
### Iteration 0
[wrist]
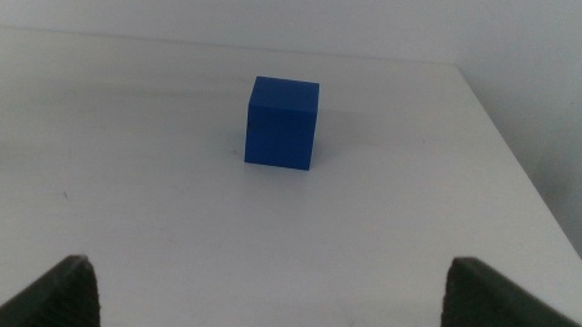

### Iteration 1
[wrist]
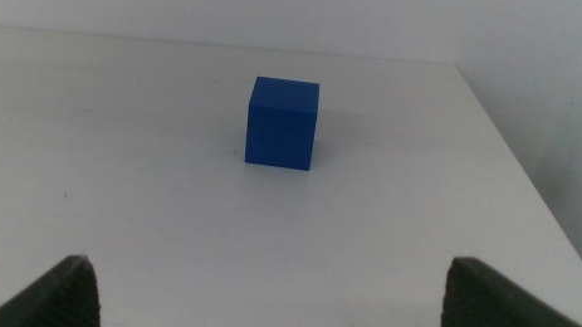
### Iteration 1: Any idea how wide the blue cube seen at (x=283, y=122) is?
approx. 5.1 cm

